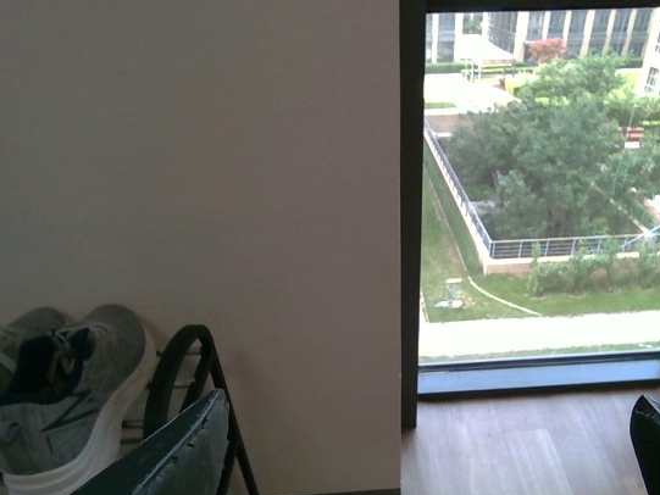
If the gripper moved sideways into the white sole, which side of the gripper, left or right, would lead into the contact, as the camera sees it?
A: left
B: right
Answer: A: left
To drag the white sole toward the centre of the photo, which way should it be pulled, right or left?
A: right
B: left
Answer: A: right
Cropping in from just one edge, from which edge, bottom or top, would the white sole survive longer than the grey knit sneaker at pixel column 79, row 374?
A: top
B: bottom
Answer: A: top
